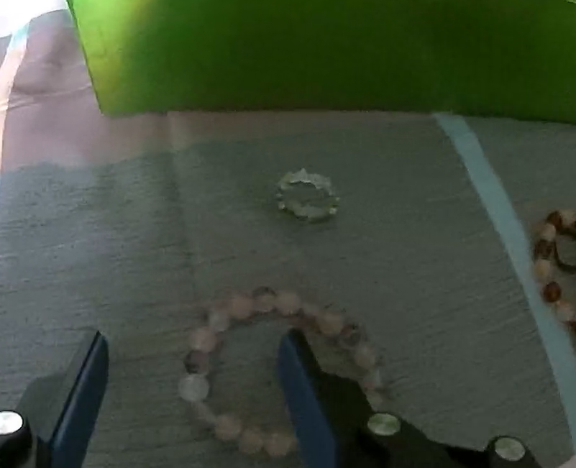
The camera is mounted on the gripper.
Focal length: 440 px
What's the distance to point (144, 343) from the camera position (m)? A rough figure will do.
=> 0.13 m
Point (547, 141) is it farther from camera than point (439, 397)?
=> Yes
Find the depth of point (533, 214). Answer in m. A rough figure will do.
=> 0.17 m
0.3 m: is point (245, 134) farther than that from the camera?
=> No
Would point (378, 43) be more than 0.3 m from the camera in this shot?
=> No
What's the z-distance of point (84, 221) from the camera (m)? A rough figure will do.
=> 0.15 m
